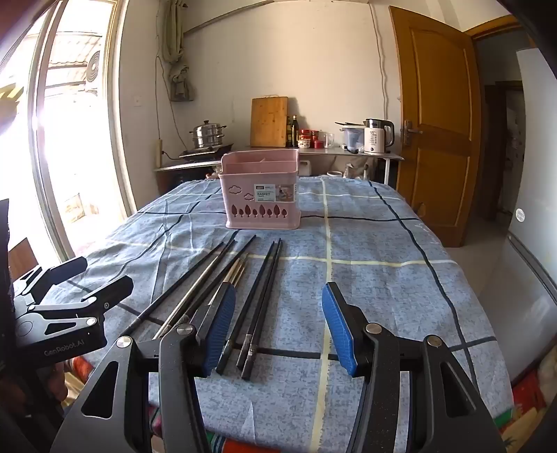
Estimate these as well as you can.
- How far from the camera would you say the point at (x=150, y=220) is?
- It's about 48.7 centimeters away.
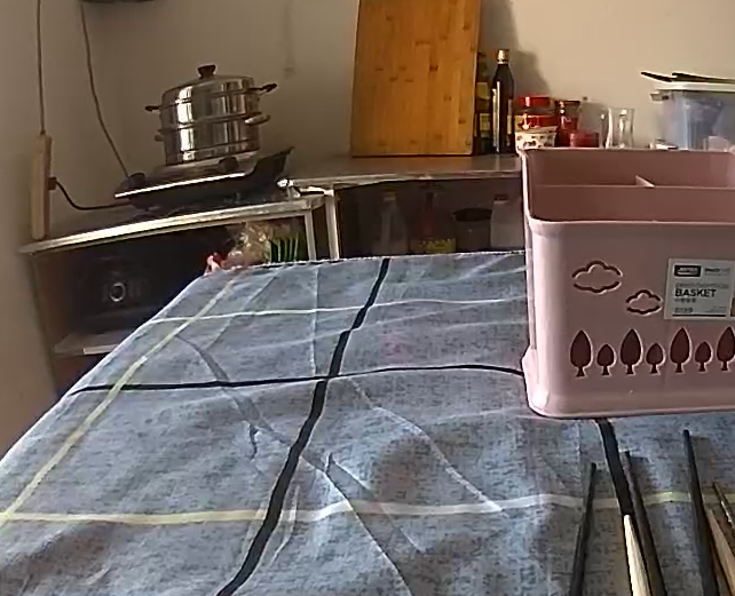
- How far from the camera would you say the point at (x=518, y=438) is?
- It's about 34.7 centimeters away.
